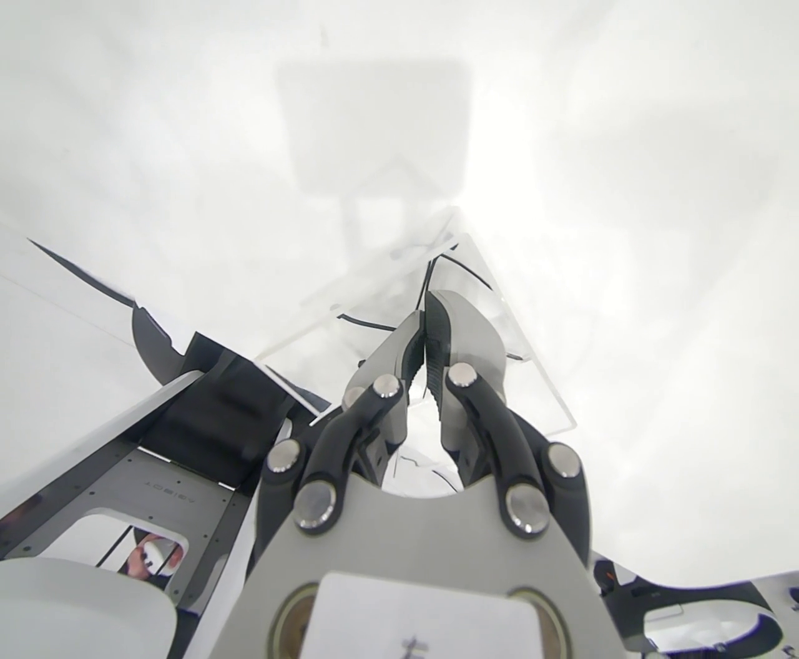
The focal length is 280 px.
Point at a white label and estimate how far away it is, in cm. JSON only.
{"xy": [362, 616], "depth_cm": 4.1}
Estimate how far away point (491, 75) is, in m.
0.092
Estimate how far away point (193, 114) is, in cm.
10.3
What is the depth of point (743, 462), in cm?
17.9
